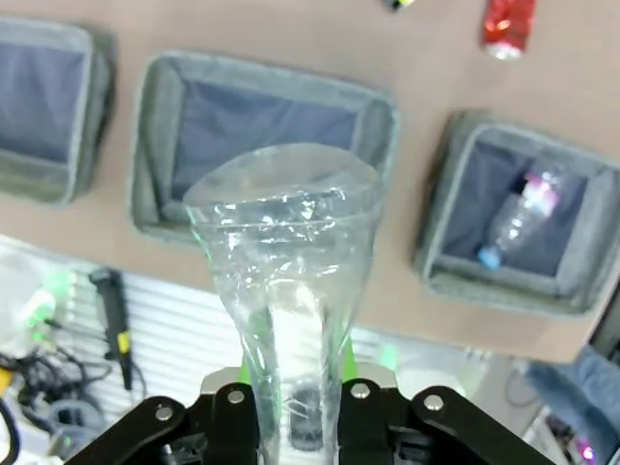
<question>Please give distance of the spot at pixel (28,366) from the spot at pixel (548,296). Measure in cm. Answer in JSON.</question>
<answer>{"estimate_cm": 100.1}</answer>
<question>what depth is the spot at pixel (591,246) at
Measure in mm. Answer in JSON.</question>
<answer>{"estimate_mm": 615}</answer>
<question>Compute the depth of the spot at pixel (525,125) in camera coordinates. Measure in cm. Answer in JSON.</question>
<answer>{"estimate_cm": 57.2}</answer>
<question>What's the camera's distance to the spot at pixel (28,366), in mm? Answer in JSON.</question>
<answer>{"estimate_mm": 853}</answer>
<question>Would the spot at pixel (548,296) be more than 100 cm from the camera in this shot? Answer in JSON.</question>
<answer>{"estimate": false}</answer>
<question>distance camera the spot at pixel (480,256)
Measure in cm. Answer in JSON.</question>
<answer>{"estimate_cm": 60.3}</answer>
